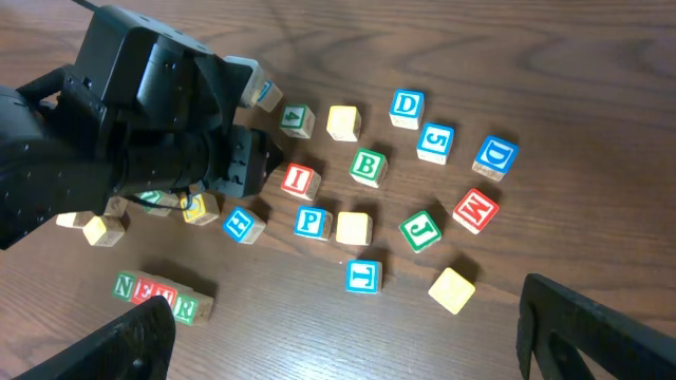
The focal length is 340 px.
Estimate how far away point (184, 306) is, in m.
0.377
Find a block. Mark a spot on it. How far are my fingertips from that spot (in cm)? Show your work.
Where the fingertips would meet: pixel (334, 314), depth: about 9.5 cm
Block: pixel (499, 152), depth: about 32.1 cm
Ahead = object depth - fingertip depth = 32.1 - 9.5 = 22.6 cm
Right of the fingertips: about 15.4 cm
Down from the fingertips: about -6.9 cm
Total distance = sqrt(ahead^2 + right^2 + down^2) = sqrt(22.6^2 + 15.4^2 + (-6.9)^2) = 28.2 cm
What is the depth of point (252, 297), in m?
0.389
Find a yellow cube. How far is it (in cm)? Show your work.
Position in the image: (451, 290)
Opposite edges: (437, 279), (466, 301)
Apparent size = sqrt((466 - 437)^2 + (301 - 279)^2) = 36 px
Actual size: about 3.1 cm
Depth = focal length * actual size / apparent size = 340 * 3.1 / 36 = 29.3 cm
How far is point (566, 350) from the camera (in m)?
0.081
